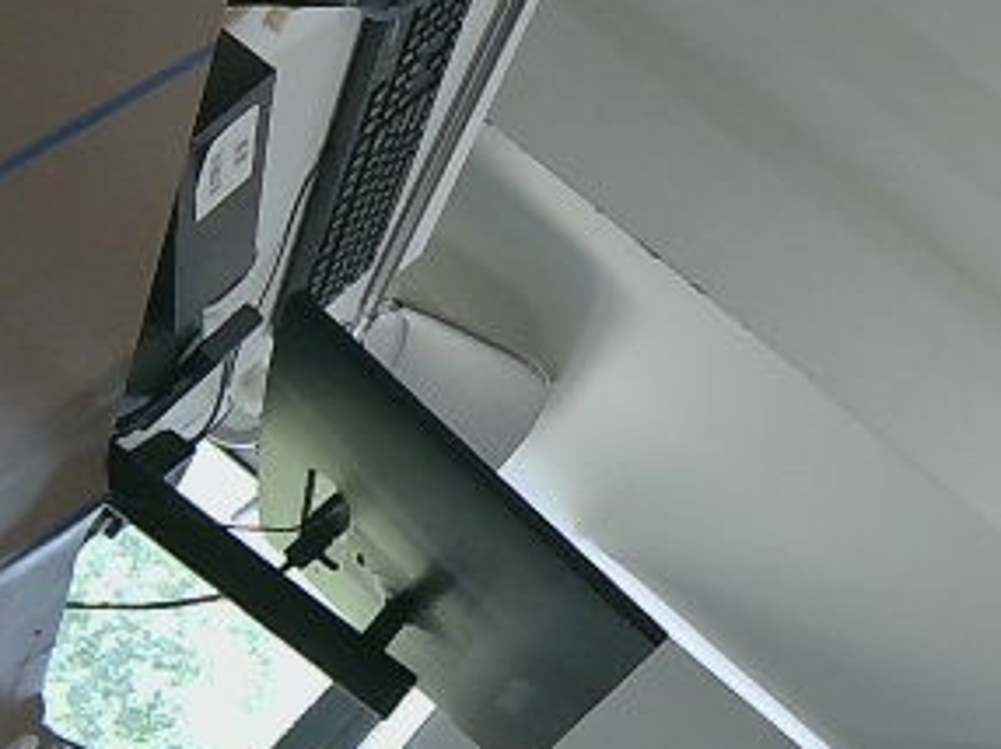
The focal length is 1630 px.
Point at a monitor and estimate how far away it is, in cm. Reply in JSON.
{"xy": [418, 544], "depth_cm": 111.9}
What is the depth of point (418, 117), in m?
1.391
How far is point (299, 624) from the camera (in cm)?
118.9
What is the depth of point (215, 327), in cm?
134.6
